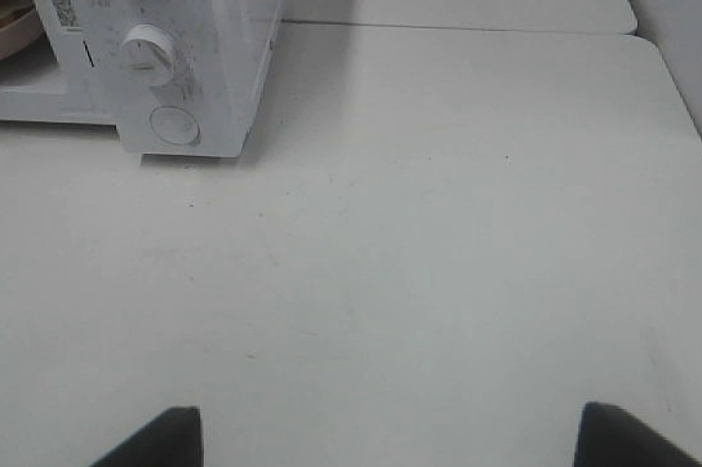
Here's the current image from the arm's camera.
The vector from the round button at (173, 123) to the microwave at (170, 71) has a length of 2.3 inches.
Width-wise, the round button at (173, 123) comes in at 1.4 inches.
